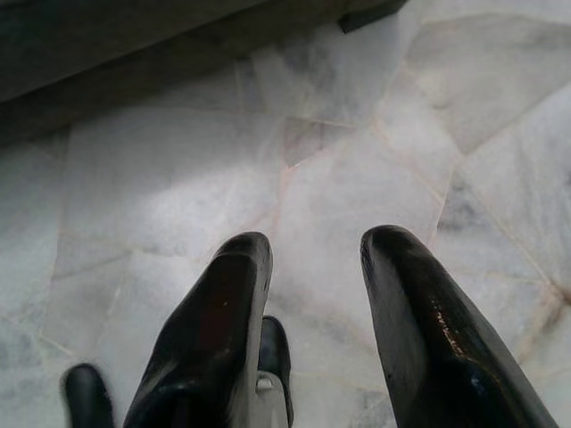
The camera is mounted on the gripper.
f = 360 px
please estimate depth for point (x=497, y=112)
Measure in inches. Approximately 27.6 in
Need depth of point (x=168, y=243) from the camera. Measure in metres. Approximately 0.659 m
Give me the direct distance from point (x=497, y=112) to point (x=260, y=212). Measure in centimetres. Approximately 49.7 cm
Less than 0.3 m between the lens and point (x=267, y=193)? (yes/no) No
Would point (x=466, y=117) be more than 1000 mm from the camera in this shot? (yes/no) No
